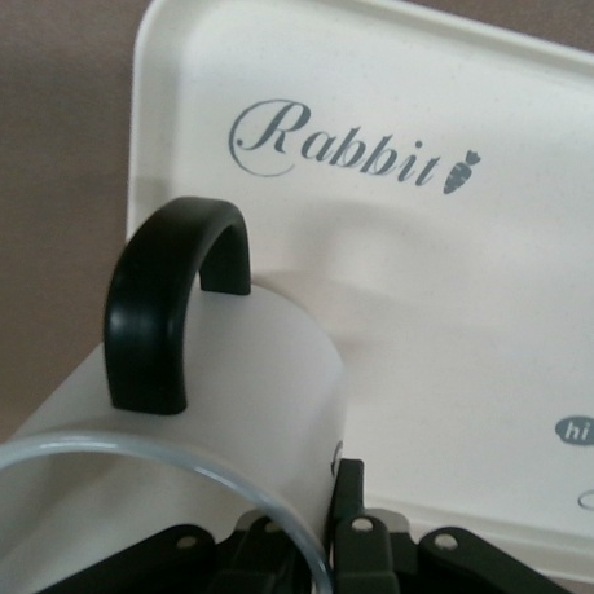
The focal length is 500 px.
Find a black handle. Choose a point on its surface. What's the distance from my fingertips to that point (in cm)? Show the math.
Where the fingertips would meet: pixel (329, 505), depth ≈ 16.4 cm
Black handle: pixel (194, 233), depth ≈ 11.3 cm
Ahead = object depth − fingertip depth = 11.3 − 16.4 = -5.1 cm
Right of the fingertips ≈ -2.7 cm
Down from the fingertips ≈ -8.1 cm
Distance = √(ahead² + right² + down²) = √((-5.1)² + (-2.7)² + (-8.1)²) = 9.9 cm
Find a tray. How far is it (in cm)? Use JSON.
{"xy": [519, 223], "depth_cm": 18.2}
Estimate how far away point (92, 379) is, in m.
0.117
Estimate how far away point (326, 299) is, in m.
0.196
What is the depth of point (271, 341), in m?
0.147
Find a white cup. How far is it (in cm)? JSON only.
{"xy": [93, 478], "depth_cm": 16.0}
